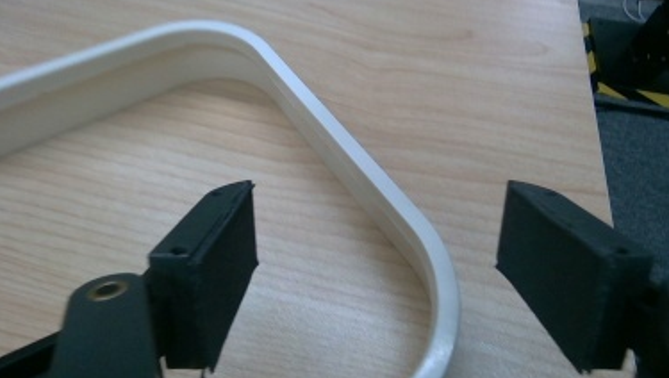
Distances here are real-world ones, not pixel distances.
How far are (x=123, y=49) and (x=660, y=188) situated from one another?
3.741 feet

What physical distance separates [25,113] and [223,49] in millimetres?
86

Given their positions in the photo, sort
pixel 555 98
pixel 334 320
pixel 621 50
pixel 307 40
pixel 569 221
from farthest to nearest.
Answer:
pixel 621 50, pixel 307 40, pixel 555 98, pixel 334 320, pixel 569 221

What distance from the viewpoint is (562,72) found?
20.1cm

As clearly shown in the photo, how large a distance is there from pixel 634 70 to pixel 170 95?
130.5 centimetres

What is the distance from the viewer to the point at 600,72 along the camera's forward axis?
1068mm

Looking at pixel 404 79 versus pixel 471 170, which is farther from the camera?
pixel 404 79

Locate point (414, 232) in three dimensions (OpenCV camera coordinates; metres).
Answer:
(0.024, 0.013, 0.118)

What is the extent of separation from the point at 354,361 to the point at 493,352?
0.153ft

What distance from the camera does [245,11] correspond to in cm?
22.8

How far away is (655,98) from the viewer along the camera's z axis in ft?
3.375

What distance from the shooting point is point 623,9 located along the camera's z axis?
1242 millimetres

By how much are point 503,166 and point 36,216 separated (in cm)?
19.4

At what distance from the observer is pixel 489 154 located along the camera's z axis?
0.565 feet

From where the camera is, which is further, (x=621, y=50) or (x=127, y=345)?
(x=621, y=50)

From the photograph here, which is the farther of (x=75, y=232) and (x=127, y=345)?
(x=75, y=232)

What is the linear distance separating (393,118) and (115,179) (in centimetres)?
12.5

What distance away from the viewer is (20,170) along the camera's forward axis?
0.549 feet

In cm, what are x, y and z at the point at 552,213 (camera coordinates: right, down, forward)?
(4.6, 0.5, 8.0)

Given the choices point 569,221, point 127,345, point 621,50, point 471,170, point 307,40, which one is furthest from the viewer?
point 621,50

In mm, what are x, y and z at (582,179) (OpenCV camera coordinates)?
(108, -4, 165)

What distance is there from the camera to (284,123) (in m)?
0.182

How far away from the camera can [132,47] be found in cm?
16.2
